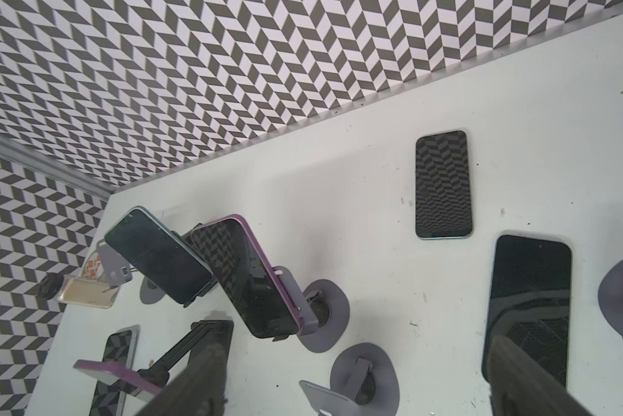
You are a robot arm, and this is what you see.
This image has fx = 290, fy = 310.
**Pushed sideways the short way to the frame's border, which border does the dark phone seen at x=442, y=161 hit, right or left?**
Right.

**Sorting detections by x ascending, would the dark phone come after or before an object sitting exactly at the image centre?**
After.

